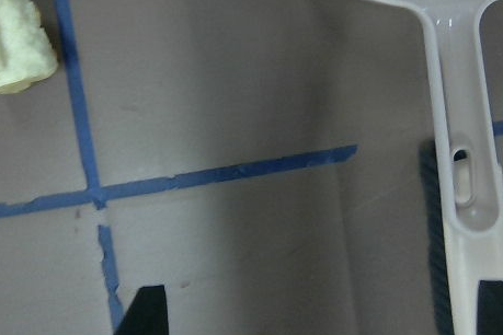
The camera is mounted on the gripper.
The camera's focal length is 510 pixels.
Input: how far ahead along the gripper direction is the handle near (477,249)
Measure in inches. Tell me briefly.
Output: Something like 5.6 in.
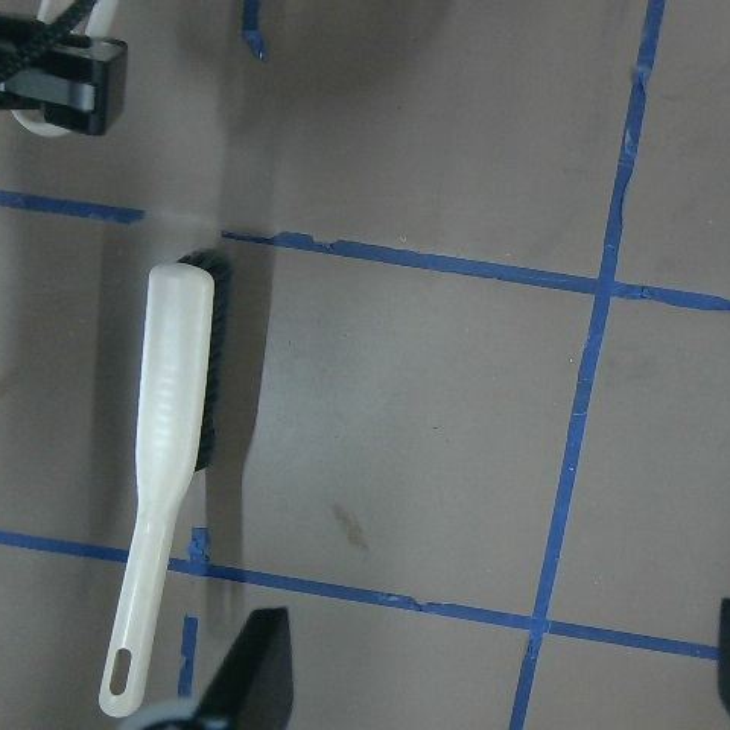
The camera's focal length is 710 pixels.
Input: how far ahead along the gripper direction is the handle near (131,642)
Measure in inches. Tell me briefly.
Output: Something like 9.7 in.
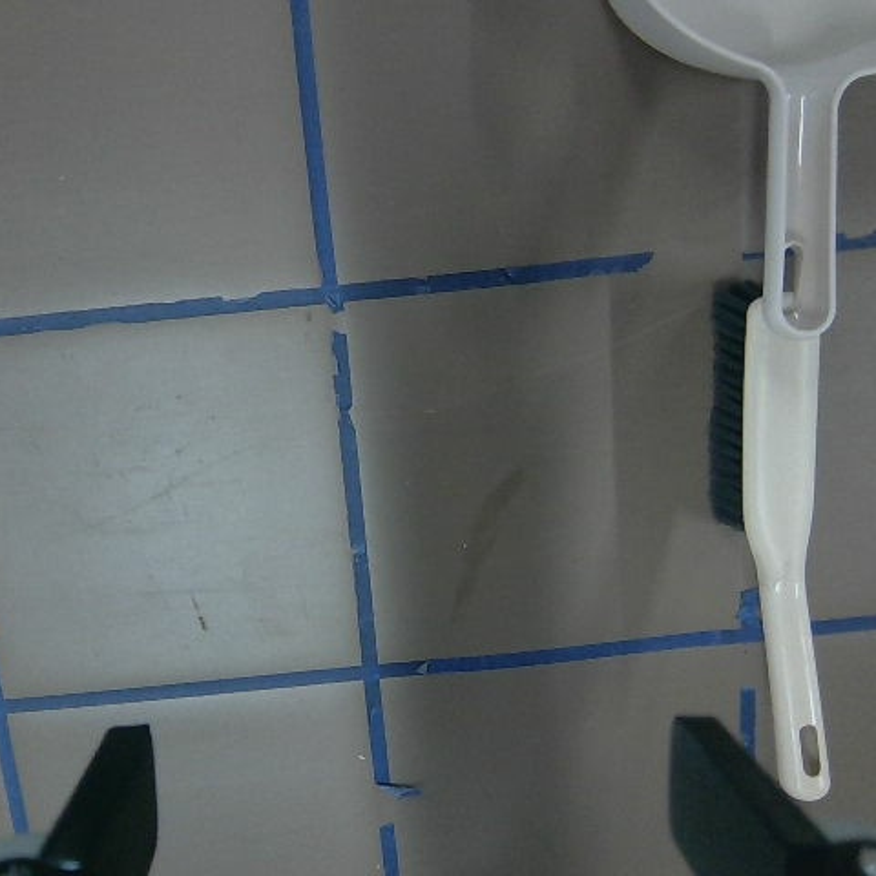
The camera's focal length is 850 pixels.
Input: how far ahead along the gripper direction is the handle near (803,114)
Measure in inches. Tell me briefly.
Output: Something like 10.6 in.
